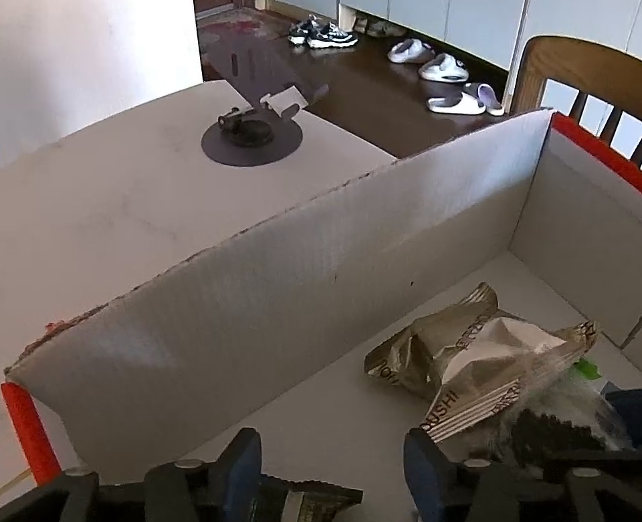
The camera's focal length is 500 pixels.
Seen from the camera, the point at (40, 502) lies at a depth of 7.5 centimetres.
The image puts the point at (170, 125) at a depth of 42.1 centimetres.
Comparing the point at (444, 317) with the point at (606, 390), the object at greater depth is the point at (444, 317).
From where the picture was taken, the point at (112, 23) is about 96.0 centimetres away.
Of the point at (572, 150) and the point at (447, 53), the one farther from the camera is the point at (447, 53).
